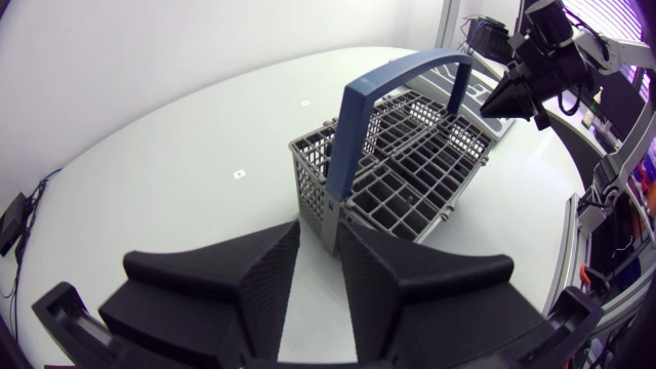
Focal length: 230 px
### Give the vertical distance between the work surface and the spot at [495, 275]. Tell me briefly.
It's 22.4 cm up.

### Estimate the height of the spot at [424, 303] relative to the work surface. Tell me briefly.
Its height is 21.9 cm.

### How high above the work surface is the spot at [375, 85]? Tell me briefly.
Its height is 21.2 cm.

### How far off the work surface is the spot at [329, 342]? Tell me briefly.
Its height is 0.0 cm.

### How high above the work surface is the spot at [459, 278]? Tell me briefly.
Its height is 22.5 cm.

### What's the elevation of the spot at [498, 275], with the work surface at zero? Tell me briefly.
It's 22.4 cm up.

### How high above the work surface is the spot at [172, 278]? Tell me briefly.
Its height is 22.3 cm.

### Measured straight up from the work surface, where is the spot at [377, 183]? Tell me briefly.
It's 12.1 cm up.

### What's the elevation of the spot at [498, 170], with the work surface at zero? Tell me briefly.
Its height is 0.0 cm.

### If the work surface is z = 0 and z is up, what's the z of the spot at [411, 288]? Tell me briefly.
It's 22.3 cm up.

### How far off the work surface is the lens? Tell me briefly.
It's 26.6 cm up.

